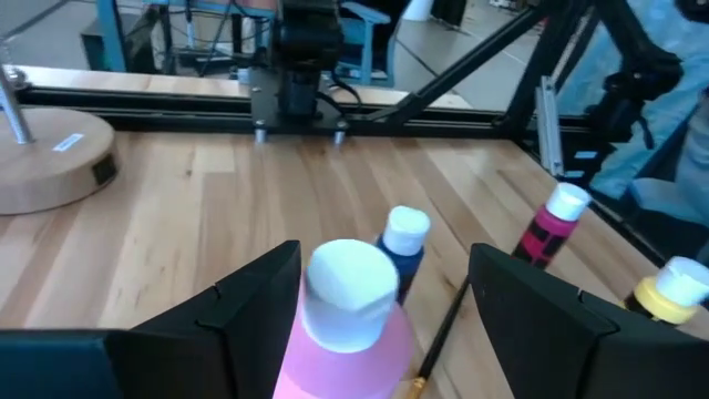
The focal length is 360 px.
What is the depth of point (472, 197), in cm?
44.4
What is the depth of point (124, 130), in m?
0.43
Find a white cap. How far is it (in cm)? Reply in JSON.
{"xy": [350, 272], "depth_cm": 10.2}
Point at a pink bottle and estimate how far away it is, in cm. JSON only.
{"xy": [547, 233], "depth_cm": 30.7}
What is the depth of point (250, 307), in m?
0.07
